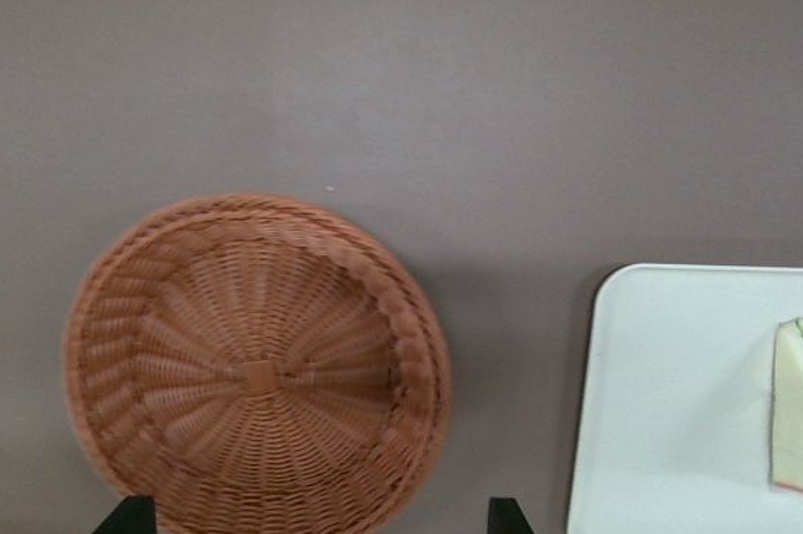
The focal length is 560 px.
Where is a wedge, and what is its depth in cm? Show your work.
Position in the image: (800, 425)
Endpoints: (799, 318), (799, 491)
Span in the image = 491 - 318 = 173 px
Physical span: about 13.6 cm
Distance from the camera = focal length * physical span / span in the image = 560 * 13.6 / 173 = 44.0 cm
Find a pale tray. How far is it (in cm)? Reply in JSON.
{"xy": [670, 405], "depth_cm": 46.4}
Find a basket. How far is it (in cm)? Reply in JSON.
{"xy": [257, 375], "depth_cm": 45.6}
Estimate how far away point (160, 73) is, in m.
0.422
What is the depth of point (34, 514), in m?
0.522
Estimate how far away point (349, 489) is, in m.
0.472
